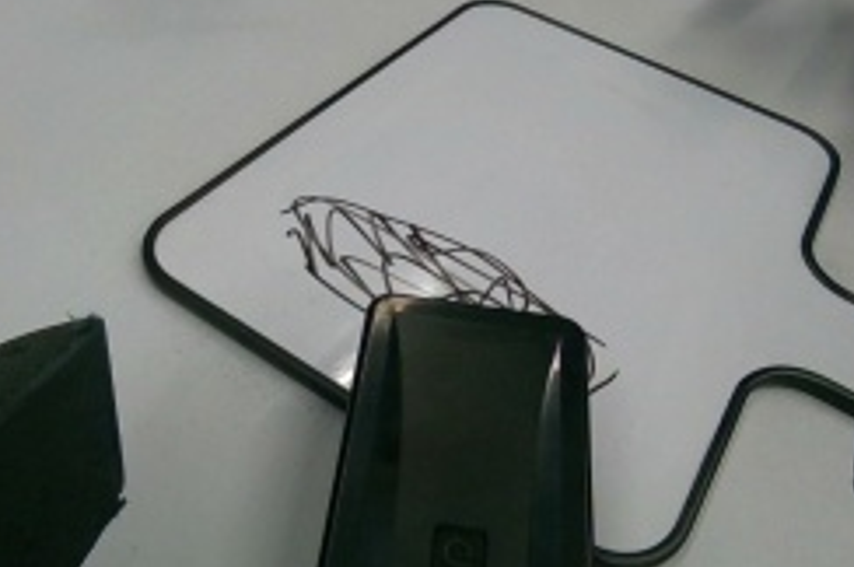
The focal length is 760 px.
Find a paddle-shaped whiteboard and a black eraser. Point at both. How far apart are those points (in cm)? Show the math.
Paddle-shaped whiteboard: at (589, 173), depth ≈ 25.9 cm
Black eraser: at (460, 519), depth ≈ 14.0 cm
Offset across the image ≈ 9.7 cm
Depth offset = 25.9 - 14.0 = 11.9 cm
Straight-line distance = sqrt(offset across the image^2 + depth offset^2) = sqrt(9.7^2 + 11.9^2) = 15.4 cm
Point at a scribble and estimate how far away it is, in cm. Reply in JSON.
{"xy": [407, 250], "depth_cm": 22.4}
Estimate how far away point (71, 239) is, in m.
0.215
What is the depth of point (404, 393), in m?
0.155
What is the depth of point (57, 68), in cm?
26.9
